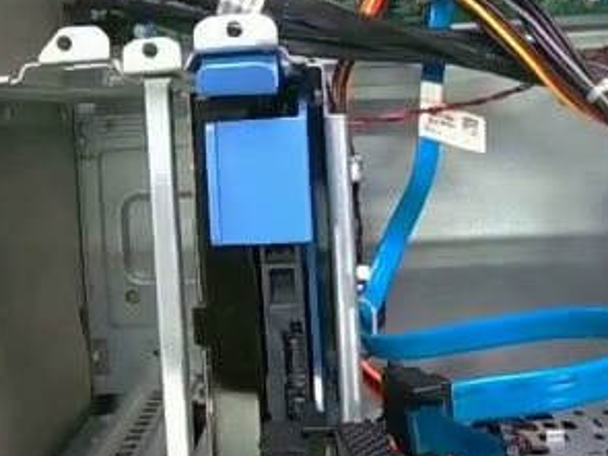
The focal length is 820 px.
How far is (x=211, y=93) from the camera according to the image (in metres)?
0.17

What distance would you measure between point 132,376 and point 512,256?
160 millimetres

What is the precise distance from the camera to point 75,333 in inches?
12.04

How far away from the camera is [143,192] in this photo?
32.8 centimetres

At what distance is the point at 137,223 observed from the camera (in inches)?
12.97

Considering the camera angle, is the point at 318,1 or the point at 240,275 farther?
the point at 318,1

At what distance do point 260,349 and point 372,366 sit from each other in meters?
0.06

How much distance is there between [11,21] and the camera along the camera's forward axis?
0.23 meters

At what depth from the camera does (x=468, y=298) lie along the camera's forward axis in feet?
1.10

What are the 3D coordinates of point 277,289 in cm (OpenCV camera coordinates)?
(-0.6, 1.3, 18.1)

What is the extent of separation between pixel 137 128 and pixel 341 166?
0.535 ft

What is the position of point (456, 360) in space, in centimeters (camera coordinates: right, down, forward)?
(6.1, 5.2, 33.9)

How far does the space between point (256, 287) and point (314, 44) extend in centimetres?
9.8

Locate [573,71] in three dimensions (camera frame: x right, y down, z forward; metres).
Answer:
(0.082, -0.048, 0.250)

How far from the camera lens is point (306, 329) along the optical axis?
18.2 centimetres

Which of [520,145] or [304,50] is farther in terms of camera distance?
[520,145]

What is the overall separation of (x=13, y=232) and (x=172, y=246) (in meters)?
0.09

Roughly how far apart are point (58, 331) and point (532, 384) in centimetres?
17.3

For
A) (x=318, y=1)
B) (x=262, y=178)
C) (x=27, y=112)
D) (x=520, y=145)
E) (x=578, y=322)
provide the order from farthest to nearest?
(x=520, y=145), (x=27, y=112), (x=318, y=1), (x=578, y=322), (x=262, y=178)

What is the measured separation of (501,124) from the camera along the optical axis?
0.33 m

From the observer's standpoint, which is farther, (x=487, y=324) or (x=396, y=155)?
(x=396, y=155)

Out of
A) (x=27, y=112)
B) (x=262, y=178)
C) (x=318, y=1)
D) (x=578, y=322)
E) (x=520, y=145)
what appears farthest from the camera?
(x=520, y=145)

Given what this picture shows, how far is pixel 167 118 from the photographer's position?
17.3 cm
